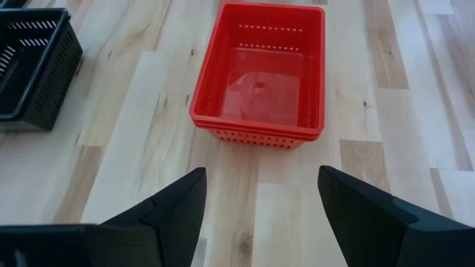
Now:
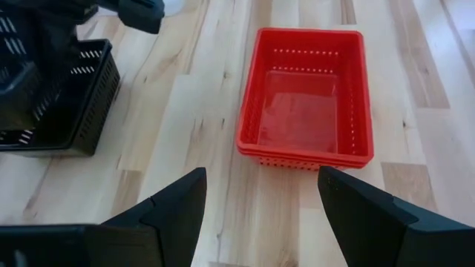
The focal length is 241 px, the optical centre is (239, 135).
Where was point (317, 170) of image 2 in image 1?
[276, 146]
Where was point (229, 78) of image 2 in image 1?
[197, 55]
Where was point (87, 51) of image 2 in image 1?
[44, 21]
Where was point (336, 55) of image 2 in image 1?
[300, 33]
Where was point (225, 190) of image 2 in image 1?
[186, 166]
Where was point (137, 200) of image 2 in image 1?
[96, 179]
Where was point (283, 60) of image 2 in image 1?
[249, 36]
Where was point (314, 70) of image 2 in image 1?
[279, 48]
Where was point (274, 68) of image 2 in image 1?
[240, 45]
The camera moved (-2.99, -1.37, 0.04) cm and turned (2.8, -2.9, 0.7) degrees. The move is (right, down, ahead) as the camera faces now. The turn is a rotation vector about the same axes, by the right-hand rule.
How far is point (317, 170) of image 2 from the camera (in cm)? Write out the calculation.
Same point in image 1: (276, 146)
Lens distortion: small
With the camera's turn undone = (276, 146) rotated by (-2.8, 2.9, -0.7) degrees = (289, 157)
Shift in x = 289 - 317 = -28 px
Pixels from centre = 289 - 239 = 50 px
Depth = (focal length × move right - pixels from centre × move ahead) / shift = (241 × (-2.99) - 50 × 0.04) / (-28) = (-720.59 - 2) / (-28) = -722.59 / (-28) = 25.8 cm
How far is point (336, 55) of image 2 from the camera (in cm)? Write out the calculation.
Same point in image 1: (300, 33)
Lens distortion: small
With the camera's turn undone = (300, 33) rotated by (-2.8, 2.9, -0.7) degrees = (311, 45)
Shift in x = 311 - 336 = -25 px
Pixels from centre = 311 - 239 = 72 px
Depth = (focal length × move right - pixels from centre × move ahead) / shift = (241 × (-2.99) - 72 × 0.04) / (-25) = (-720.59 - 2.88) / (-25) = -723.47 / (-25) = 28.9 cm
